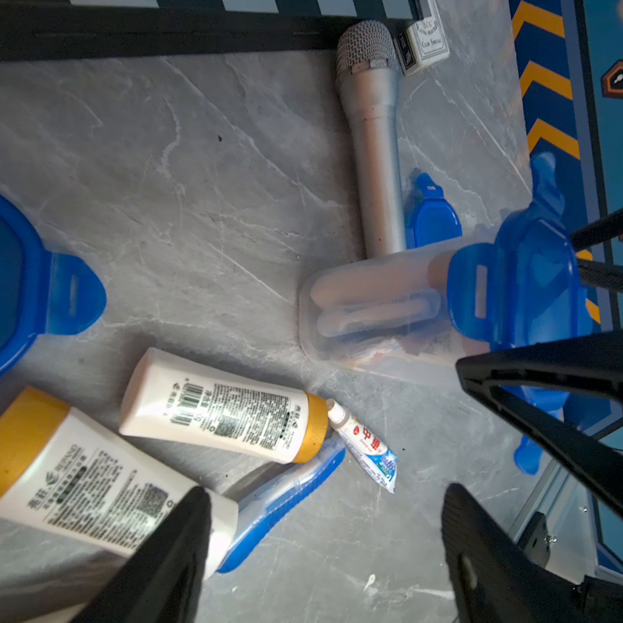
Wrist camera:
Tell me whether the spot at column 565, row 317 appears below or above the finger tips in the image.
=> In the image, the spot at column 565, row 317 is above the finger tips.
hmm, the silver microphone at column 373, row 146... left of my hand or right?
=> Right, as far as I can tell.
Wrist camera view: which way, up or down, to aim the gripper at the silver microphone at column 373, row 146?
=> Nudge it up.
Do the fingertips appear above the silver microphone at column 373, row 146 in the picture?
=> No.
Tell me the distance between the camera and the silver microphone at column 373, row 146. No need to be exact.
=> Looks like 0.26 meters.
